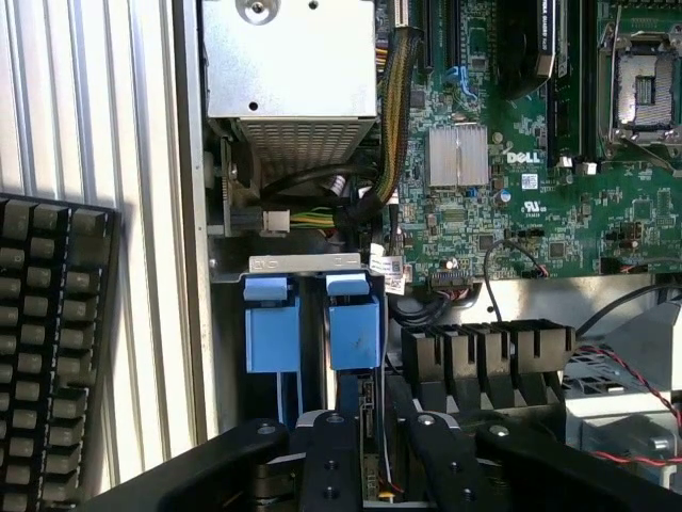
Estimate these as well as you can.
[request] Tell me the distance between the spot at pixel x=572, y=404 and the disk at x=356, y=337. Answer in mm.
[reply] 163 mm
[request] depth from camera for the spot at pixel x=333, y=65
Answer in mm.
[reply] 155 mm
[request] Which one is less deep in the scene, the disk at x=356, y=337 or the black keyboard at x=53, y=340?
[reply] the disk
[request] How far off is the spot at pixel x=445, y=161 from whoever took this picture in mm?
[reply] 301 mm
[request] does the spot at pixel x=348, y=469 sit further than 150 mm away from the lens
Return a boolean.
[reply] false
